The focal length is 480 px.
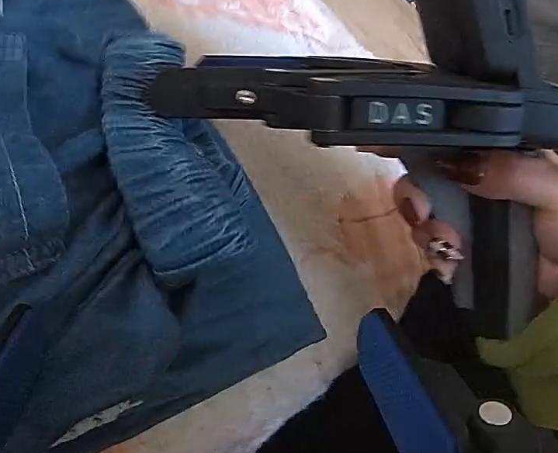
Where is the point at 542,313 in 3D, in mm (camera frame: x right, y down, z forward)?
(129, 43, 204)

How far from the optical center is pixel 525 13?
14.4cm

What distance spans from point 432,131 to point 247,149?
0.460 ft

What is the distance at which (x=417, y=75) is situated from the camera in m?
0.148

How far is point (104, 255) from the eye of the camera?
0.448ft

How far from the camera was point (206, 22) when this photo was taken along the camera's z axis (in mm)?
334

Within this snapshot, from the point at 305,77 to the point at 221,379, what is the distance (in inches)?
4.43

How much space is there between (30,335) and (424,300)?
10.88 inches

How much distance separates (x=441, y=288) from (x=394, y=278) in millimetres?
44

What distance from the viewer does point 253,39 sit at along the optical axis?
0.361m

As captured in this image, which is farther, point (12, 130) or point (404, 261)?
point (404, 261)

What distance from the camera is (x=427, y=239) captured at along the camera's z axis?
20.6 centimetres

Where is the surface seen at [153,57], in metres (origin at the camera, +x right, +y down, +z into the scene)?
(-0.047, -0.064, 0.168)

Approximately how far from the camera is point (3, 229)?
0.358ft

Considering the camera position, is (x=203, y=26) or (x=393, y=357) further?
(x=203, y=26)

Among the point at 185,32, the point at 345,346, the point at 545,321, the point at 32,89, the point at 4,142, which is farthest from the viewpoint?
the point at 185,32

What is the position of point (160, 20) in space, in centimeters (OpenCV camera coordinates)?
(-7.8, -14.0, 29.6)

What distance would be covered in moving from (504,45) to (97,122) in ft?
0.488

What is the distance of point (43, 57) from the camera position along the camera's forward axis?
0.152 metres

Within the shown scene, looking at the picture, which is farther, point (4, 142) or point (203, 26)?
point (203, 26)

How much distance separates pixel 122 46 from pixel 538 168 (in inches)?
6.76

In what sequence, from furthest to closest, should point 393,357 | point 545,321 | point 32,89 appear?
1. point 545,321
2. point 32,89
3. point 393,357

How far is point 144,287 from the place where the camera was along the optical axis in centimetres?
14.3
